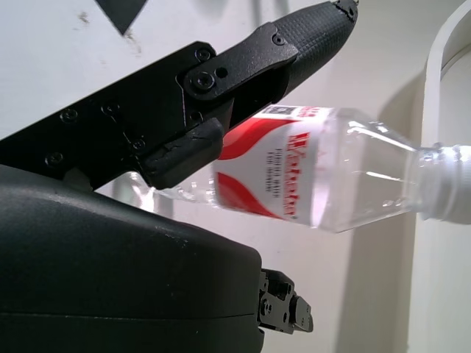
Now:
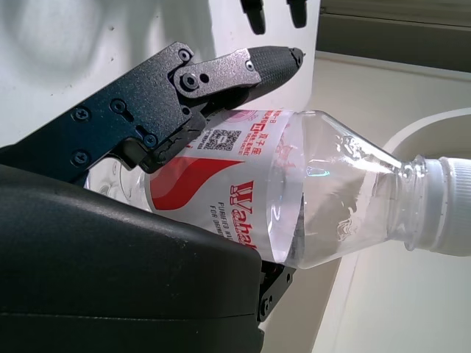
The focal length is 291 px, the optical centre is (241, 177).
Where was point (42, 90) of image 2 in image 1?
[208, 20]
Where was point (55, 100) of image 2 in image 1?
[215, 29]
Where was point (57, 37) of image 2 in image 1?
out of view
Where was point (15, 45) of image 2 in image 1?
out of view
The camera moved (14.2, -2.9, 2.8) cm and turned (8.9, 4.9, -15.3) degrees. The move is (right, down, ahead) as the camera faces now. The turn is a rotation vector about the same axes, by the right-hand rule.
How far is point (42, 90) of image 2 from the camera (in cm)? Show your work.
Match in image 1: (208, 20)
Lens distortion: small
Corrected for the turn = (208, 20) rotated by (-8.9, -4.9, 15.3) degrees = (220, 67)
Parallax in x = 220 - 42 = 178 px
Pixels from centre = 220 - 241 = -21 px
Depth = (focal length · move right - pixels from centre · move ahead) / parallax = (291 · 14.2 - (-21) · 2.8) / 178 = (4132.2 - (-58.8)) / 178 = 4191 / 178 = 23.5 cm
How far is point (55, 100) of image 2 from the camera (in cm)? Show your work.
Match in image 1: (215, 29)
Lens distortion: small
Corrected for the turn = (215, 29) rotated by (-8.9, -4.9, 15.3) degrees = (224, 76)
Parallax in x = 224 - 55 = 169 px
Pixels from centre = 224 - 241 = -17 px
Depth = (focal length · move right - pixels from centre · move ahead) / parallax = (291 · 14.2 - (-17) · 2.8) / 169 = (4132.2 - (-47.6)) / 169 = 4179.8 / 169 = 24.7 cm
